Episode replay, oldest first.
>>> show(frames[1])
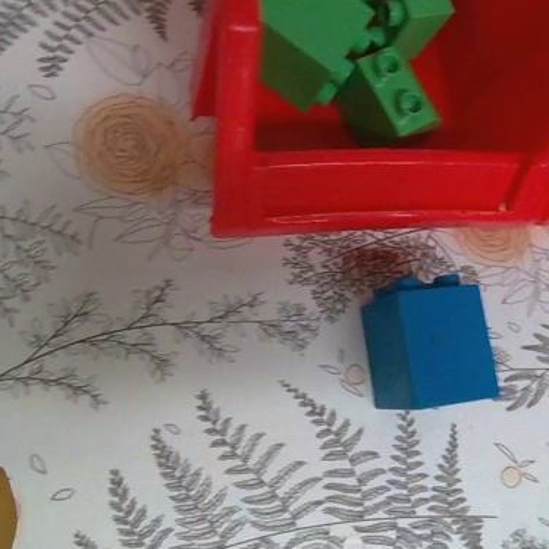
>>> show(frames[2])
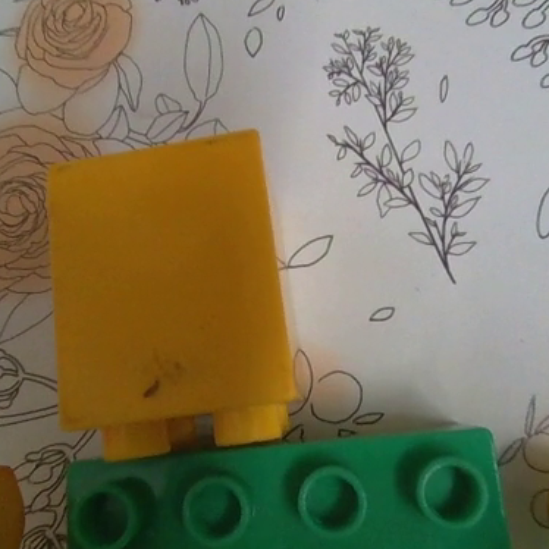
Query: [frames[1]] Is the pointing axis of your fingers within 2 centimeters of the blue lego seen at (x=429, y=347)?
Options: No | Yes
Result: No
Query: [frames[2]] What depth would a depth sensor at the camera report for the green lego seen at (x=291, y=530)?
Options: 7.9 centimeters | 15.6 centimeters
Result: 7.9 centimeters
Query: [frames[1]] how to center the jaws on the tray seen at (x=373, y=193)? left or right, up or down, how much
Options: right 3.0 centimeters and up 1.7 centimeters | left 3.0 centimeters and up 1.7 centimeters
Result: right 3.0 centimeters and up 1.7 centimeters
